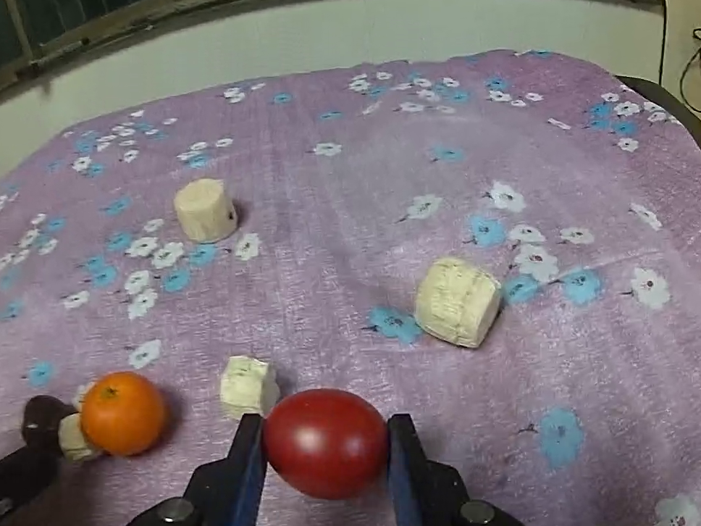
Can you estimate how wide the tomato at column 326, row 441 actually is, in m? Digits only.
0.03
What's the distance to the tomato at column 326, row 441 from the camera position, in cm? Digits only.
10
